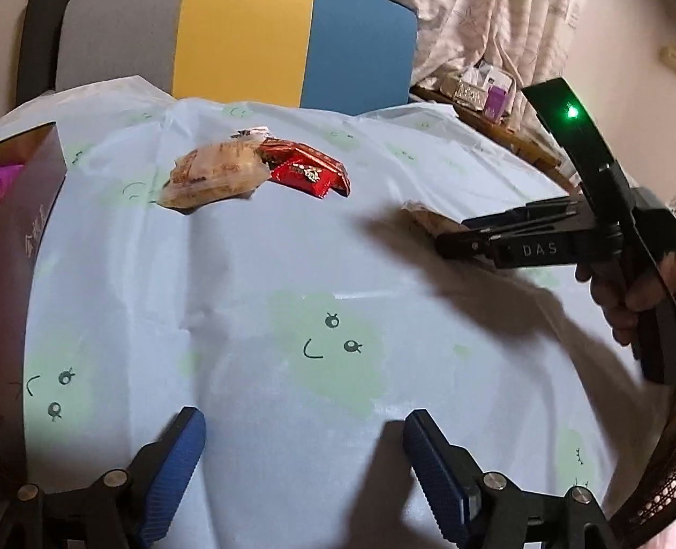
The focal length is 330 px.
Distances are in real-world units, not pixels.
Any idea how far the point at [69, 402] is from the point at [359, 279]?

Approx. 5.9in

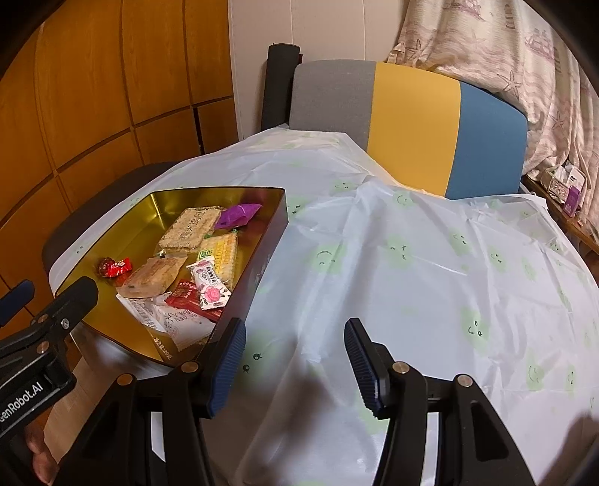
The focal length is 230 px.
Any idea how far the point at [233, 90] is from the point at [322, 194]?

Approx. 51.0in

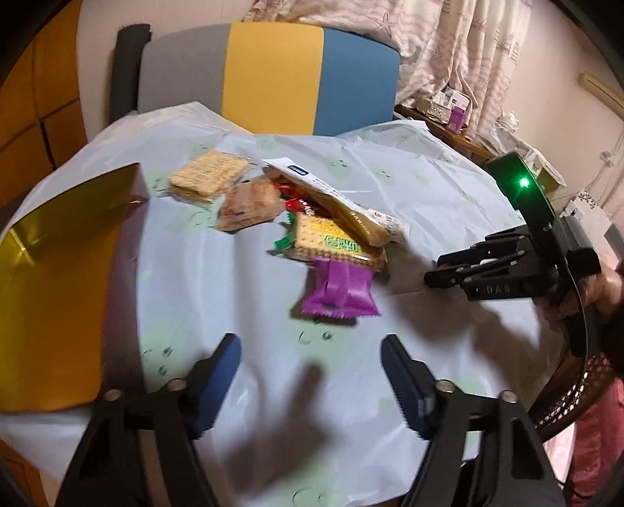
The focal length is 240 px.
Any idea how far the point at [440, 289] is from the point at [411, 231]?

Approx. 3.6in

